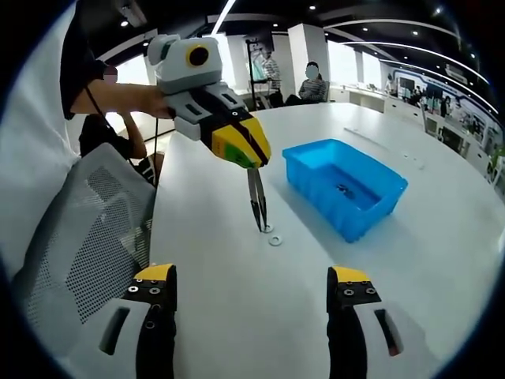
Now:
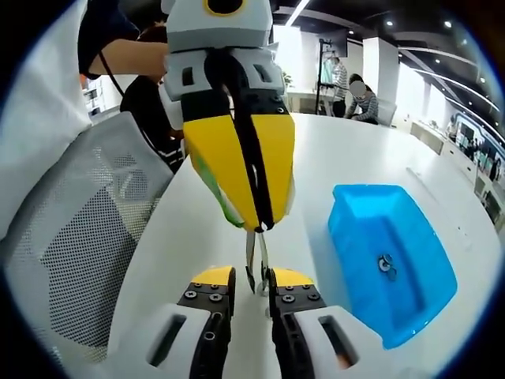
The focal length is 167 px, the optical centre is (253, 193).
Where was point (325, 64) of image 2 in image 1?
[255, 62]
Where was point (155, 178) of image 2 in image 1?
[142, 194]
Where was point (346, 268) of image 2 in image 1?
[311, 199]
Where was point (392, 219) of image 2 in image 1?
[336, 163]
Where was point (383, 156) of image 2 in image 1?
[322, 126]
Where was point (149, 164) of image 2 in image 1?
[135, 184]
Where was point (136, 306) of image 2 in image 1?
hidden
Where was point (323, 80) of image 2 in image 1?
[255, 78]
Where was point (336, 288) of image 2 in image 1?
[311, 214]
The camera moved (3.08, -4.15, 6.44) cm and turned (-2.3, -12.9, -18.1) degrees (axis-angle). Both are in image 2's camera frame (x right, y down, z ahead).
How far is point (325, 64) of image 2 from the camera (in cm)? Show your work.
In image 1: (255, 62)
Lens distortion: too large to triangulate
Depth by eye ≈ 128.4 cm
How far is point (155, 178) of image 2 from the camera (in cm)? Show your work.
In image 1: (142, 194)
Lens distortion: too large to triangulate
Depth by eye ≈ 25.6 cm
